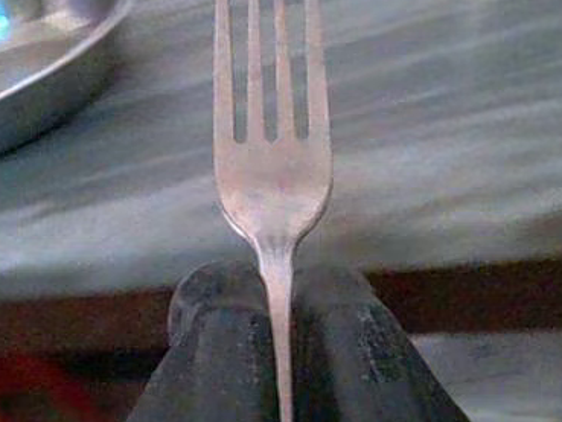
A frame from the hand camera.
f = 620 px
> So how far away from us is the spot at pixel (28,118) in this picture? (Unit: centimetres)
21.7 centimeters
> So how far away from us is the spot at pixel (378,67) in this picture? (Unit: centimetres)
21.4 centimeters
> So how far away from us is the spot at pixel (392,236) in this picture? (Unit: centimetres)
15.2 centimeters
